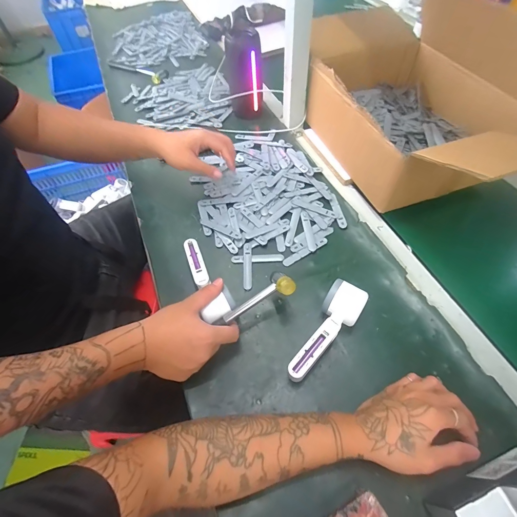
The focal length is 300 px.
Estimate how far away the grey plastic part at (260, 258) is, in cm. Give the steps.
Endpoints: (231, 260), (284, 257)
True span ≈ 9.8 cm
Span in pixels = √((284 − 231)² + (260 − 257)²) = 53 px
Depth = focal length × true span ÷ span in pixels = 300 × 9.8 ÷ 53 = 55.5 cm
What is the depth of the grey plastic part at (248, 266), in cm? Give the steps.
Endpoints: (247, 242), (247, 291)
True span ≈ 8.7 cm
Span in pixels = 291 − 242 = 49 px
Depth = focal length × true span ÷ span in pixels = 300 × 8.7 ÷ 49 = 53.3 cm
